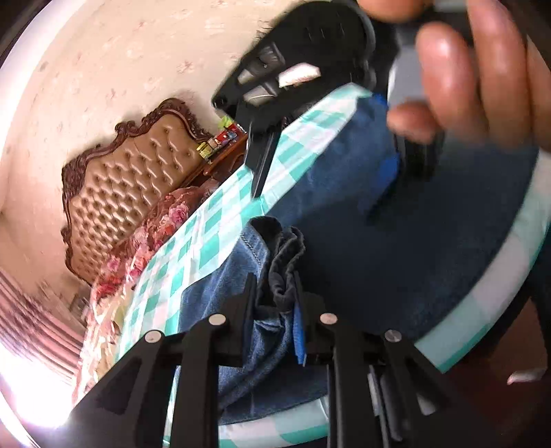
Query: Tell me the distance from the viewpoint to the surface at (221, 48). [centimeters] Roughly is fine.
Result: 109 centimeters from the camera.
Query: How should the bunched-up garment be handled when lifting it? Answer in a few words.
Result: Pinch a fold, lift gently
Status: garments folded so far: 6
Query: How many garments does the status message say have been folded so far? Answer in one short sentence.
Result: The status message says 6 garments have been folded so far.
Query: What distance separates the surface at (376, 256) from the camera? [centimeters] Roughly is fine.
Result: 15 centimeters, roughly.
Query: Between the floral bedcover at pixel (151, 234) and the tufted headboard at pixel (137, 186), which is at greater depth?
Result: The tufted headboard is farther.
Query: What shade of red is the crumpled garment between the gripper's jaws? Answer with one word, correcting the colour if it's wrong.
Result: Navy
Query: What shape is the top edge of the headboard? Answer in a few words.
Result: Curved and scalloped
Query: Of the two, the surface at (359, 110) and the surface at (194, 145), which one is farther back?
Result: The surface at (194, 145) is further away.
